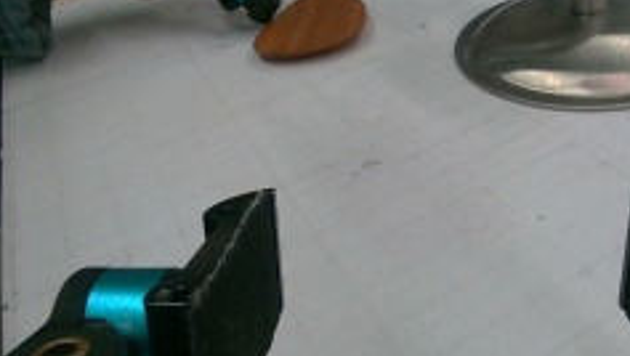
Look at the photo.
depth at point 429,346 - 18.3 cm
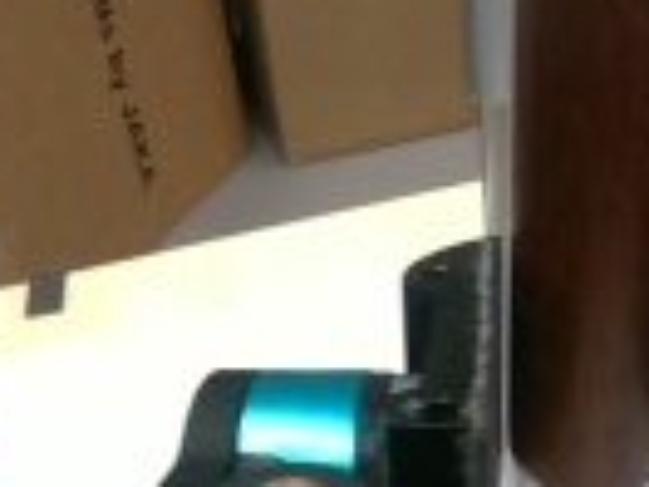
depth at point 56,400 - 56.2 cm
